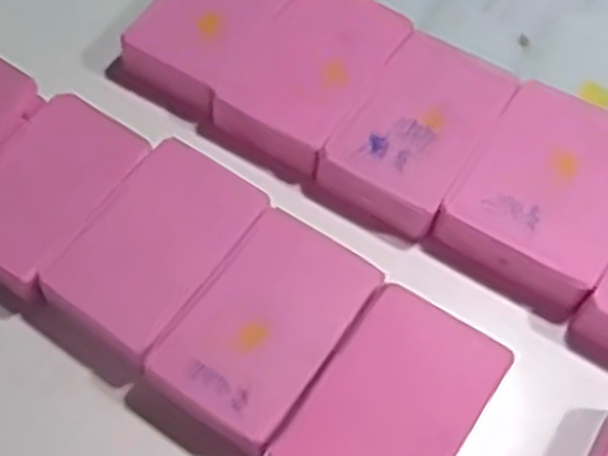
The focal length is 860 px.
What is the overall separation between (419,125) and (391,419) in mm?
106

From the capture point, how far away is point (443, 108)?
1.020ft

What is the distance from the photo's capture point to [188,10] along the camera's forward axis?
325mm

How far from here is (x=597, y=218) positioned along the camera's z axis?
0.291 m

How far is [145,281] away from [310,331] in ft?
0.177

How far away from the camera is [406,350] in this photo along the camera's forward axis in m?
0.259

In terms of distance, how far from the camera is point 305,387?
25.3cm

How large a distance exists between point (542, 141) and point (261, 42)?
10.4 centimetres

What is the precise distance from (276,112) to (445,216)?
6.8 centimetres

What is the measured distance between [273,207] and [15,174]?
88 millimetres

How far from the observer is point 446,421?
0.249m

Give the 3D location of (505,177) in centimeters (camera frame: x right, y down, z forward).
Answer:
(6.5, -1.6, 29.7)

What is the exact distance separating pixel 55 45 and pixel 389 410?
0.193 metres

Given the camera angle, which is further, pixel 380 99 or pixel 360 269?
pixel 380 99

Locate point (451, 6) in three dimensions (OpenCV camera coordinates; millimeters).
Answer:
(55, -84, 351)

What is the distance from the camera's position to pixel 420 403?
0.824ft

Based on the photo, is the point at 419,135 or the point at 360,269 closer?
the point at 360,269

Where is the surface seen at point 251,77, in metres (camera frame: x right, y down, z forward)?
(-0.020, -0.053, 0.313)

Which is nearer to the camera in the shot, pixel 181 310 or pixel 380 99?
pixel 181 310

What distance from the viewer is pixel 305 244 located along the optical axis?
279 millimetres

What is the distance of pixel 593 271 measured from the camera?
0.926 feet
